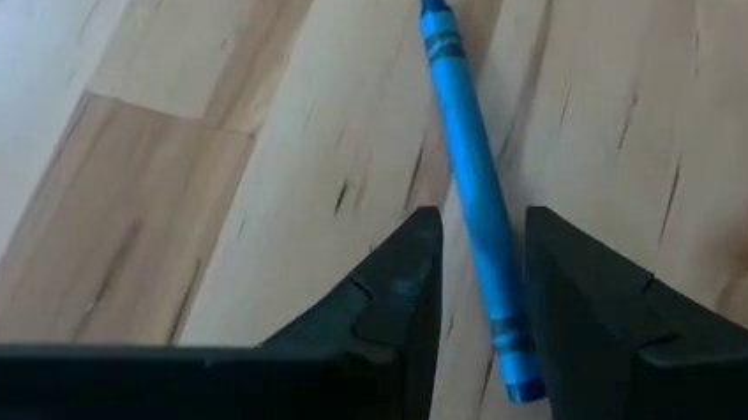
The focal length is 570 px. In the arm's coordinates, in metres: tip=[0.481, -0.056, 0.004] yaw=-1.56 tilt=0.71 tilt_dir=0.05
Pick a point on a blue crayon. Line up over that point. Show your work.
Blue crayon: pixel (464, 168)
Spot straight below the gripper: (487, 241)
Error right in the image: about -0.005 m
Error up in the image: about 0.015 m
Image right, in the arm's axes = (cos(yaw), sin(yaw)) = (cos(-1.56), sin(-1.56)) = (0.011, -1.000)
Image up, in the arm's axes = (-sin(yaw), cos(yaw)) = (1.000, 0.011)
Move = error right * image right + error up * image up = -0.005 * (0.011, -1.000) + 0.015 * (1.000, 0.011) = (0.015, 0.005) m
Target = tip + move = (0.481, -0.056) + (0.015, 0.005) = (0.496, -0.051) m
Length of the move = sqrt(0.015^2 + 0.005^2) = 0.016 m
Lined up to begin with (within 0.02 m)? 0.016 < 0.02, so yes
